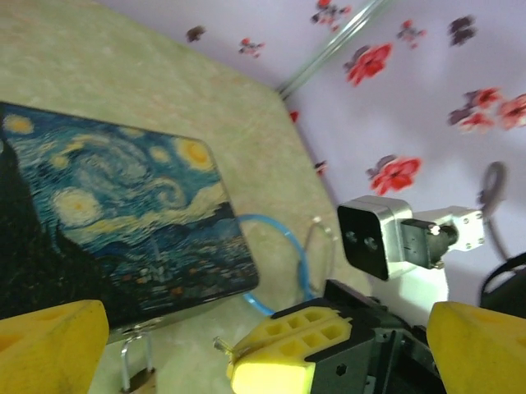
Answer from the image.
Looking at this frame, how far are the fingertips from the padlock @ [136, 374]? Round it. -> ~0.22 m
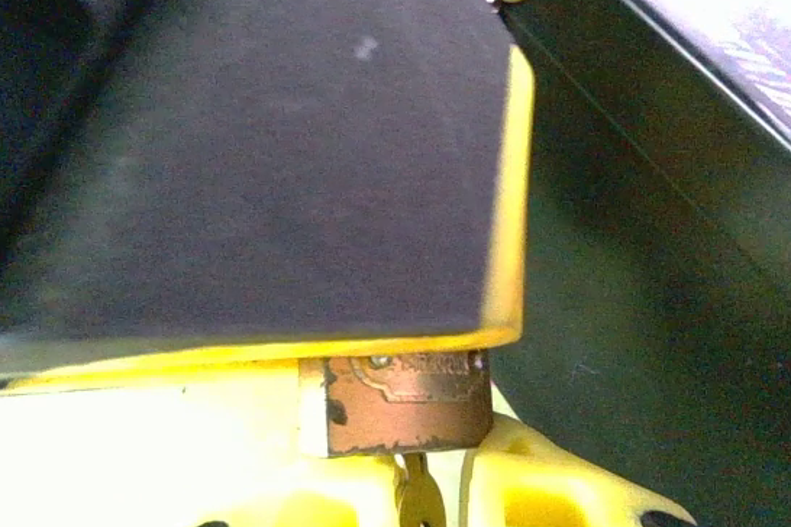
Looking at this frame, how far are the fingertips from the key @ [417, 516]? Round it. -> ~0.03 m
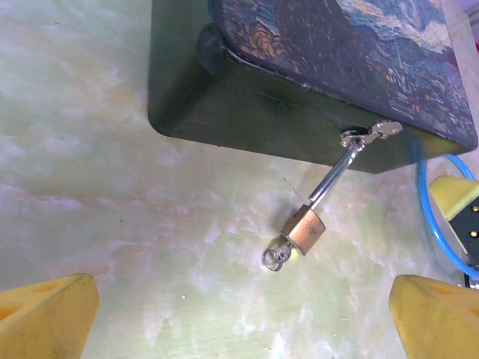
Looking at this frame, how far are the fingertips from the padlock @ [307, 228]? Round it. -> ~0.11 m
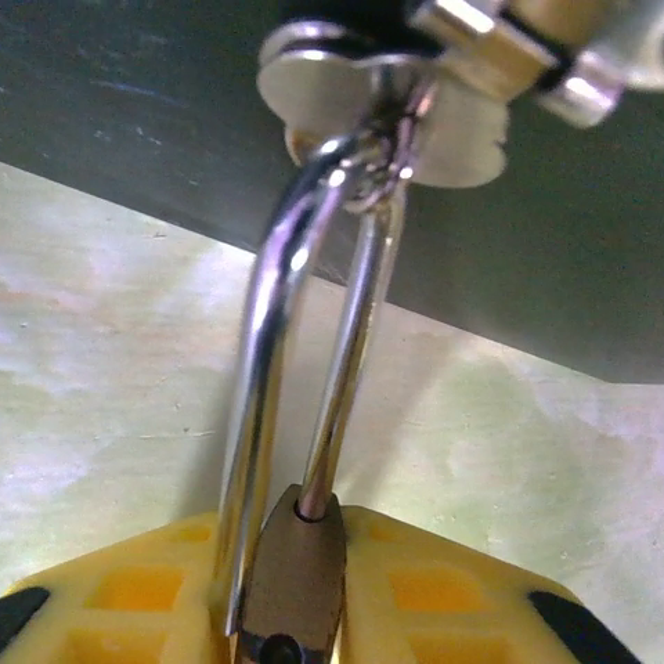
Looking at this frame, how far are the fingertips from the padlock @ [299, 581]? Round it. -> ~0.03 m
